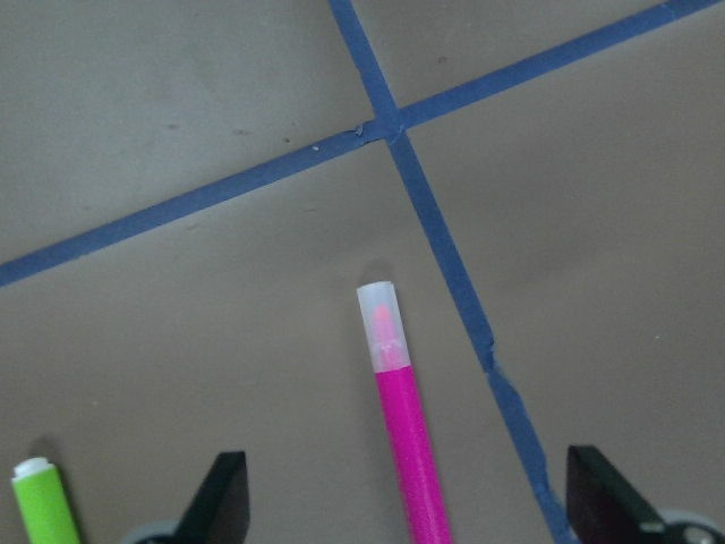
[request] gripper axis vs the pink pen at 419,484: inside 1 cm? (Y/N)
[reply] N.
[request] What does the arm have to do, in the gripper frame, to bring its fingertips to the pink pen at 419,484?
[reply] Right: 0.9 cm, down: 2.9 cm, forward: 4.0 cm.
